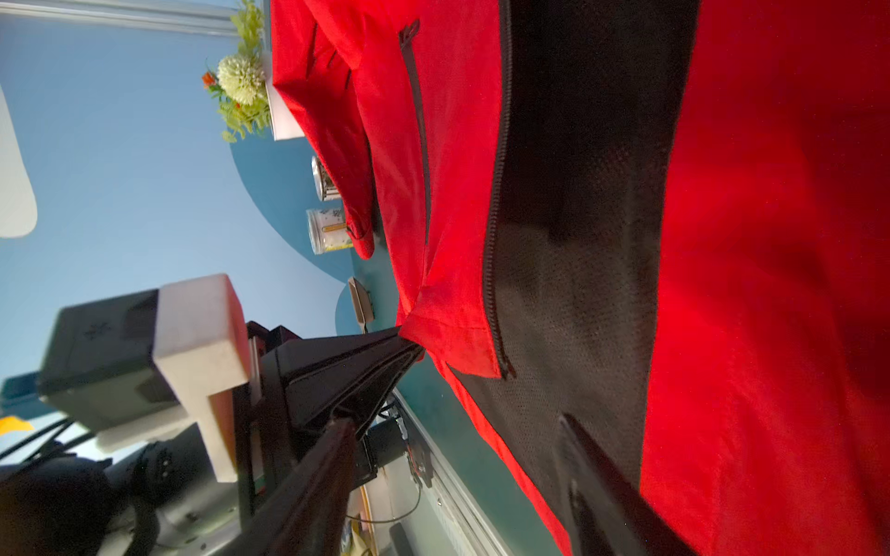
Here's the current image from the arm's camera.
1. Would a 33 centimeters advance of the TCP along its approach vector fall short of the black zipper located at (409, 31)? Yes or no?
no
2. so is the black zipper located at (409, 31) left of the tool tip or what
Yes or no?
yes
